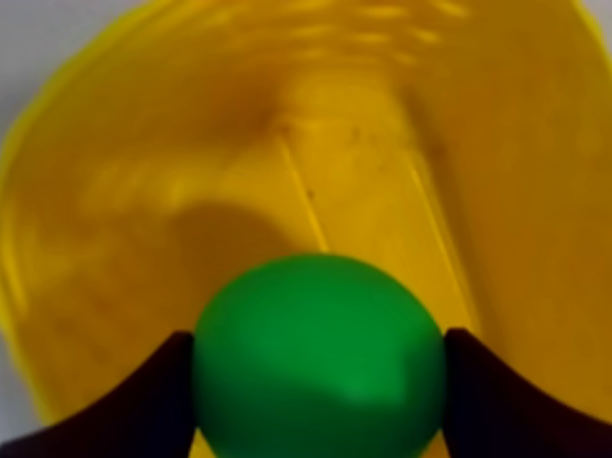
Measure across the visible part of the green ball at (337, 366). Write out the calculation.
True span ≈ 6.1 cm
Opposite edges: (194, 366), (444, 366)
Span in the image = 444 − 194 = 250 px
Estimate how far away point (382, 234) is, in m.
0.213
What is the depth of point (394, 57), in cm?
17.8
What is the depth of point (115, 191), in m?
0.178
